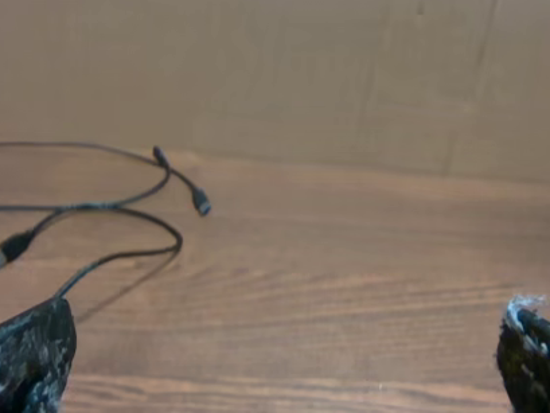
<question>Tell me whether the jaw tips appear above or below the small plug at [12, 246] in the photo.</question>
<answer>Below</answer>
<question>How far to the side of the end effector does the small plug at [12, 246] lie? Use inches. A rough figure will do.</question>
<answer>Left 10 inches</answer>
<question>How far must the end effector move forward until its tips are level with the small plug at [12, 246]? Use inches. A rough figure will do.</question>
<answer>Approx. 9 inches</answer>
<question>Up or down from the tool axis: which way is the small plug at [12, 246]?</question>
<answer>Down</answer>
